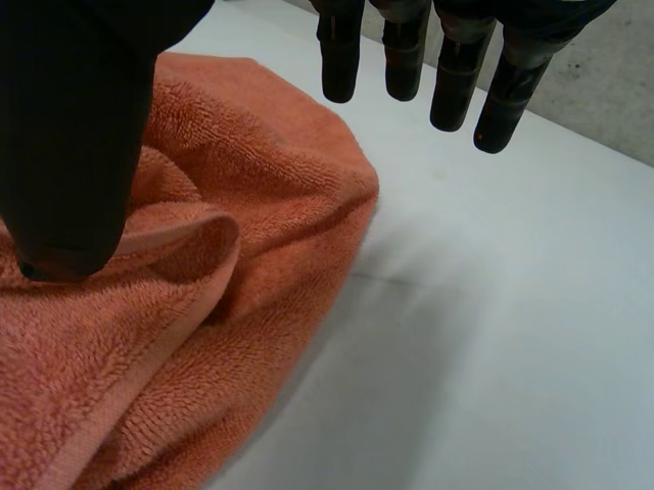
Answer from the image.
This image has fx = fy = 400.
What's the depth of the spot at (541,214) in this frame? 352 mm
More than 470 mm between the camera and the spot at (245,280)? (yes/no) no
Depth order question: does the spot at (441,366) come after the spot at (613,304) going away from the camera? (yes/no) no
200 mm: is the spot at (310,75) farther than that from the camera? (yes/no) yes
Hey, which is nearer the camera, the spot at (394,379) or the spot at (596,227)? the spot at (394,379)
